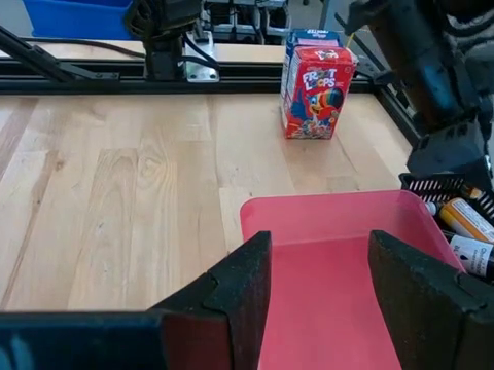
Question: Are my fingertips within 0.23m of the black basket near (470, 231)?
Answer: no

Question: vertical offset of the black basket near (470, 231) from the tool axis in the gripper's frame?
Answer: 0.117m down

